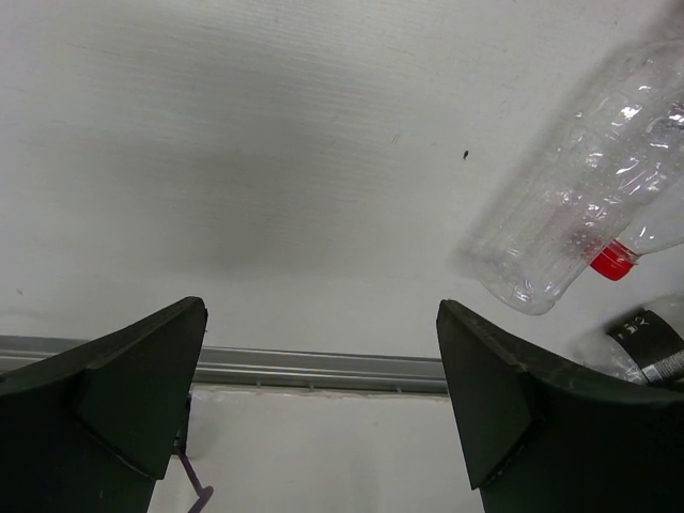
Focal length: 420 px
The spot at pixel (x=444, y=442) or the spot at pixel (x=184, y=306): which one is nearer the camera? Answer in a sentence.

The nearer one is the spot at pixel (x=184, y=306).

The spot at pixel (x=62, y=121) or the spot at pixel (x=390, y=304): which one is nearer the camera? Answer in a sentence.

The nearer one is the spot at pixel (x=62, y=121).

The spot at pixel (x=56, y=164) or the spot at pixel (x=198, y=21): which one is nearer the camera? Answer in a sentence.

The nearer one is the spot at pixel (x=198, y=21).

Give me the depth of the spot at pixel (x=656, y=304). Answer in a sentence.

The camera is 398 mm from the spot at pixel (x=656, y=304).

